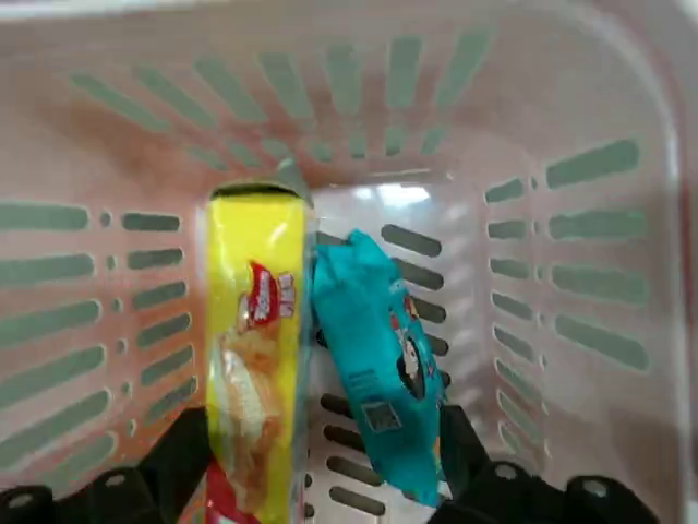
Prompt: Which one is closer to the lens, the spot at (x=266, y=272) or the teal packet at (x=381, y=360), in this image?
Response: The spot at (x=266, y=272).

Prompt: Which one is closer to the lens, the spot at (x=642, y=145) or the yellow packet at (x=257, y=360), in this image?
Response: The spot at (x=642, y=145).

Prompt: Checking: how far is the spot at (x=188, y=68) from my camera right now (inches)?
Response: 4 in.

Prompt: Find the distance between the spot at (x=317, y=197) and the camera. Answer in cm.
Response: 23 cm.

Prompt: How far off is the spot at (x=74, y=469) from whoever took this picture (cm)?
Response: 14 cm.

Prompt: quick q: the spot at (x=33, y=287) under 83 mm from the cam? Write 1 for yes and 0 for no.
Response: 0

